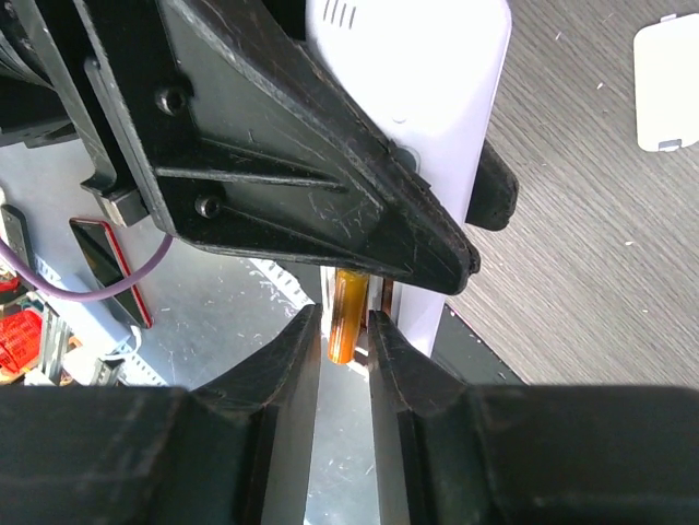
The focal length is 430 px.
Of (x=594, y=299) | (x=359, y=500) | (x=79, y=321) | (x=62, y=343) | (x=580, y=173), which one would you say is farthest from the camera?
(x=62, y=343)

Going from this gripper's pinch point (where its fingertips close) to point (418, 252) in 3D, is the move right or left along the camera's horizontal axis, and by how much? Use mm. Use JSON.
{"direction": "right", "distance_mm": 18}

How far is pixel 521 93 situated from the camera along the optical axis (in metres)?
0.243

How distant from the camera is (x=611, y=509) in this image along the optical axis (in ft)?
0.096

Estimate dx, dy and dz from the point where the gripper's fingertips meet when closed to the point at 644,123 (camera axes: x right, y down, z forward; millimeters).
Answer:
(154, -90, 69)

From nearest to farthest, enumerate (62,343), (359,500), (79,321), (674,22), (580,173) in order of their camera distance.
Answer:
(674,22)
(580,173)
(359,500)
(79,321)
(62,343)

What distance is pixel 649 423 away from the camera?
0.033m

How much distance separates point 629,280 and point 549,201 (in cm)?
7.1

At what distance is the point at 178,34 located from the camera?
0.300ft

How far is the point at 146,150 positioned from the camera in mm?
101

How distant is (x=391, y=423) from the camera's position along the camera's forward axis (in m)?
0.070

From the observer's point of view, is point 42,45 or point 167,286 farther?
point 167,286

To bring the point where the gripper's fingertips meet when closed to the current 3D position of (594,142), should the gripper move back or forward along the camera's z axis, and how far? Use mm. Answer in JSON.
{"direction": "forward", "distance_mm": 89}

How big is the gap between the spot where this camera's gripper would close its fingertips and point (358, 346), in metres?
0.016

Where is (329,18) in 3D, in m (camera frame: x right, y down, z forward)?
(-0.004, -0.049, 0.085)

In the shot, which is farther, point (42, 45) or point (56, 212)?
point (56, 212)

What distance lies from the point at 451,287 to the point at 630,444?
0.068 m

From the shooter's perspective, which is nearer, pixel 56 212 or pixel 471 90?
pixel 471 90

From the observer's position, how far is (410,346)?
0.103 m

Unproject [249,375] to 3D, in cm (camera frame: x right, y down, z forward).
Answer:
(-2.0, 2.2, 8.4)

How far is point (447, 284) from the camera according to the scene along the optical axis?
0.100 meters

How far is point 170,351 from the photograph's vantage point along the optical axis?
0.577 m

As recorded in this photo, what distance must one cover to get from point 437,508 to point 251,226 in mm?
87

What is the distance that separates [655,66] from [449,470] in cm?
24.3

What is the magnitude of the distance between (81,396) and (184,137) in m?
0.087

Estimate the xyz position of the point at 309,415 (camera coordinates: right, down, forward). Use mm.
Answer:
(-11, 41, 116)

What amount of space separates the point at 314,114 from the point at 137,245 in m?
0.476
